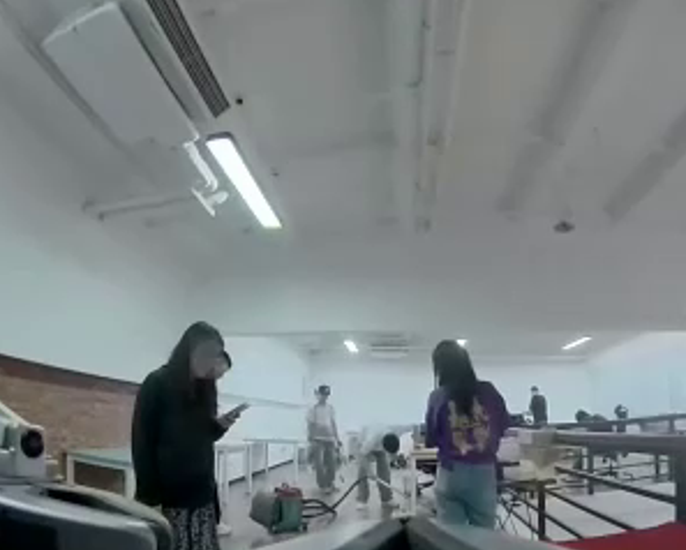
Is the separation between the surface at <543, 373> and the camera under 6 meters?
Answer: Yes.
Is the separation between the surface at <227, 384> and the camera under 9.9 meters?
Answer: Yes.
Is the separation between the surface at <269, 102> and the camera under 3.7 meters?
Answer: Yes.
Is the separation between the surface at <592, 296> and the camera under 7 meters?
Answer: Yes.
